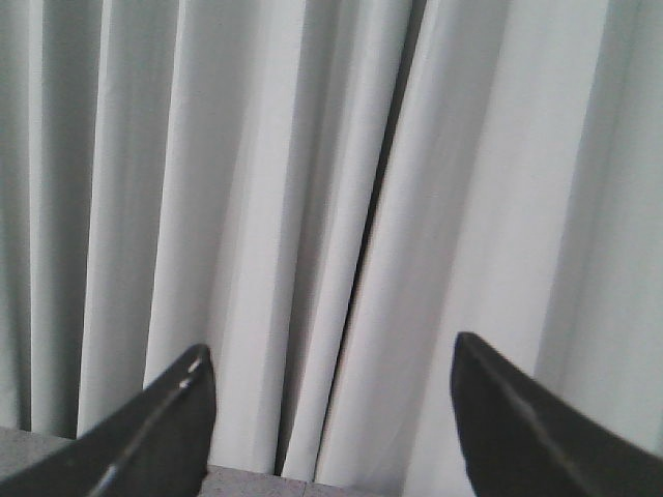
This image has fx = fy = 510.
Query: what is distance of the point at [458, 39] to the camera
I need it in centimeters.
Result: 58.2 centimeters.
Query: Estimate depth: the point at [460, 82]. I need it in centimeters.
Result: 59.9 centimeters.
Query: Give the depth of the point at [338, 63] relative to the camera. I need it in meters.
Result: 0.624 meters.
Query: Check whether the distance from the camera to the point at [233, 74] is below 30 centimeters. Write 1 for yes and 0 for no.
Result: 0
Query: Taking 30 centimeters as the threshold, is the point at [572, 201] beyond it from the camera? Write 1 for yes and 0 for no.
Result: 1
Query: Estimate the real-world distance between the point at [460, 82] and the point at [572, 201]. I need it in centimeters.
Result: 18.7 centimeters.
